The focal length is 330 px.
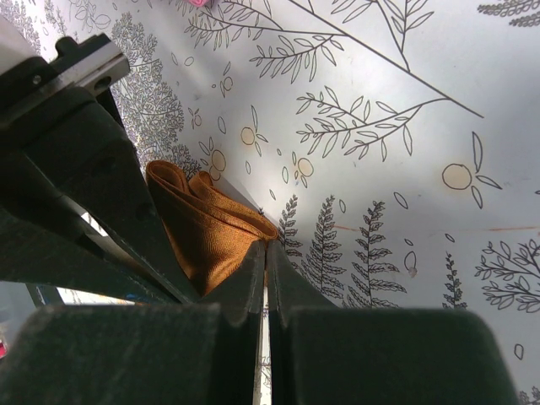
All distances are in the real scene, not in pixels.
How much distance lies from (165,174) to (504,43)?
156mm

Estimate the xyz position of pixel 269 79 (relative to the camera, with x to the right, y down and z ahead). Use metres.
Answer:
(0.000, -0.053, 0.139)

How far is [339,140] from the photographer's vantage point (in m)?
0.12

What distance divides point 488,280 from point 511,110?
0.05 metres

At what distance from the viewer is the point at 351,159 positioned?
123mm

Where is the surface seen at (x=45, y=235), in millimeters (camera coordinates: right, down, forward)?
(-65, 9, 94)

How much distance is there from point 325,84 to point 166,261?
0.10 metres

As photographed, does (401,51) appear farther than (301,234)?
No

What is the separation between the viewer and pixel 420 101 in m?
0.10

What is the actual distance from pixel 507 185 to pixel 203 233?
0.423 feet

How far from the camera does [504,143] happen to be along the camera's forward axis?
93mm

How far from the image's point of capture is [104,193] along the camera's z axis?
0.10 metres

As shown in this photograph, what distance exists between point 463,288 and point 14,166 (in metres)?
0.14

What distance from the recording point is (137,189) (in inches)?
4.38

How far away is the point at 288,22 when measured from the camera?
0.420 feet

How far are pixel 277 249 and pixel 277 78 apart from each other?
0.07m

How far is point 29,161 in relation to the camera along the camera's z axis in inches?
3.44

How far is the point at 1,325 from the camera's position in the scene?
2.354 ft

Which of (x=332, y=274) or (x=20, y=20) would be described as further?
(x=20, y=20)

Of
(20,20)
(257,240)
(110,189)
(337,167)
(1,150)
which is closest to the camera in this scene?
(1,150)

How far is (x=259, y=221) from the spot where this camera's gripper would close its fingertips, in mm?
14

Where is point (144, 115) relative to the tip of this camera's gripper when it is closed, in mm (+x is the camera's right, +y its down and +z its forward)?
(-76, -75, 53)

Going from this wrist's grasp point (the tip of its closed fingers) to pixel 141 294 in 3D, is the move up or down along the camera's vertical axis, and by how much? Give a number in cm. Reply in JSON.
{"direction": "down", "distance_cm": 1.9}

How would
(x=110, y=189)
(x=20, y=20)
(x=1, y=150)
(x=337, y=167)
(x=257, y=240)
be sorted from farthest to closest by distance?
(x=20, y=20) → (x=257, y=240) → (x=337, y=167) → (x=110, y=189) → (x=1, y=150)

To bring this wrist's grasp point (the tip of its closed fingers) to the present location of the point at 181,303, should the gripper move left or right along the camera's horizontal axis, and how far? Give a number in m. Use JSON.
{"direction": "left", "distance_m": 0.041}

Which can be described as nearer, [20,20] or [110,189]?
[110,189]

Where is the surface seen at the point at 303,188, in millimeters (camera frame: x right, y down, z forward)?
(14, -7, 140)
